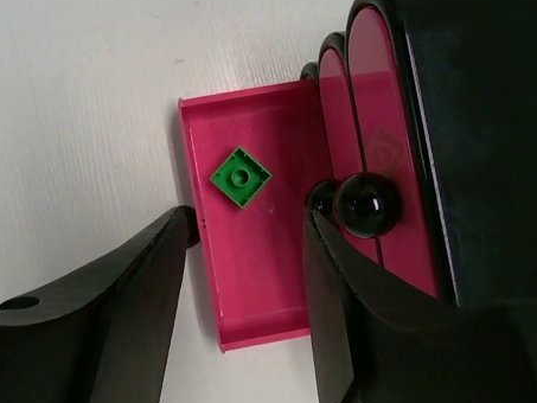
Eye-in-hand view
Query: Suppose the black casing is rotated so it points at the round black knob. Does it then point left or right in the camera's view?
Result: left
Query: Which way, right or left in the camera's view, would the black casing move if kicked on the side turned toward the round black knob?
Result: right
